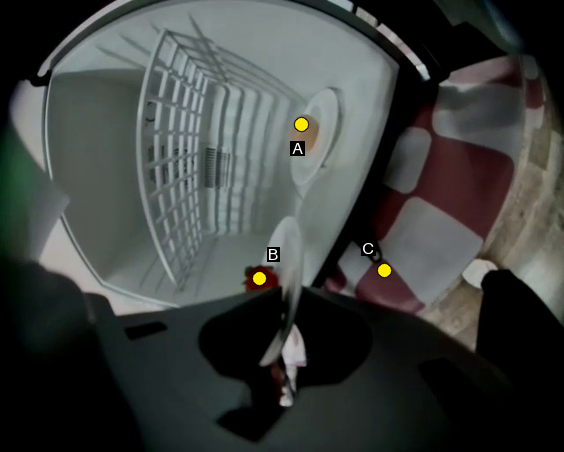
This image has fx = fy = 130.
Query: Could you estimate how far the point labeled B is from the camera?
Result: 6.0 inches
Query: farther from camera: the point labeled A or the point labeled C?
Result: the point labeled A
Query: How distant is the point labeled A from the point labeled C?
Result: 8.0 inches
